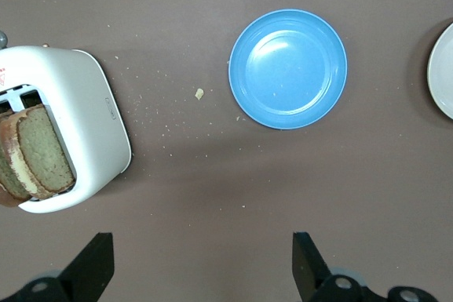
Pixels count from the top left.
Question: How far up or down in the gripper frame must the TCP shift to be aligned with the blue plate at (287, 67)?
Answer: up: 0.128 meters

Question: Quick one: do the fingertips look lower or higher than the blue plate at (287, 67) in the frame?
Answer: lower

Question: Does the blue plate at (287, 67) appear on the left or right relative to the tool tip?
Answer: right

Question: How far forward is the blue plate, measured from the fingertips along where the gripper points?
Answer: about 0.369 meters

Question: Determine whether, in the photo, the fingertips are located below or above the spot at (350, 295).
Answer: above

